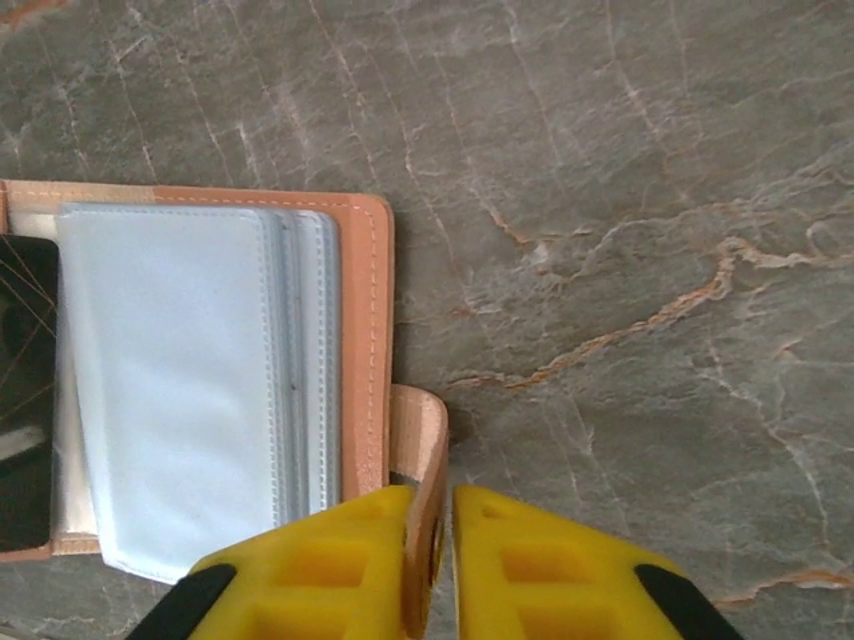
If the black card located at <28, 259> switched sides relative to the gripper, would it end up on the camera's right?
Answer:
yes
From which side should air be blown at the card holder located at <182, 310> to move it away from the photo's middle, left or right?
Answer:
right
